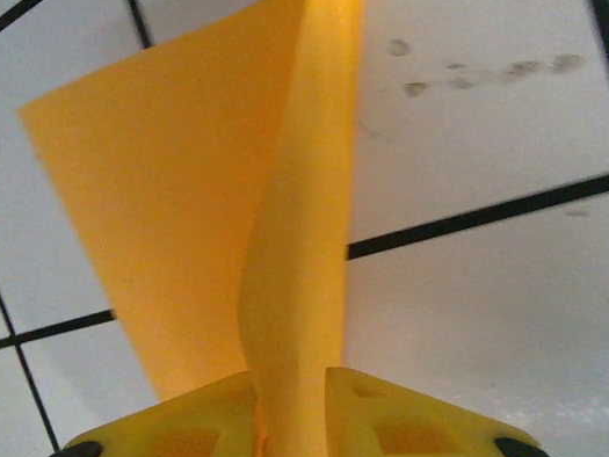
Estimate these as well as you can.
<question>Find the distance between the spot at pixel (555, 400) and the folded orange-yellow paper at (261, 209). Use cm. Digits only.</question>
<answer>8.1</answer>
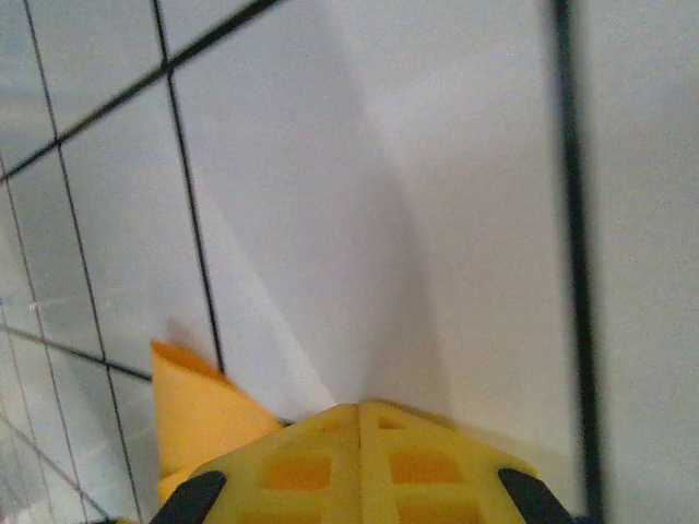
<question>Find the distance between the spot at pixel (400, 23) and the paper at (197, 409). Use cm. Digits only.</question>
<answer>12.2</answer>
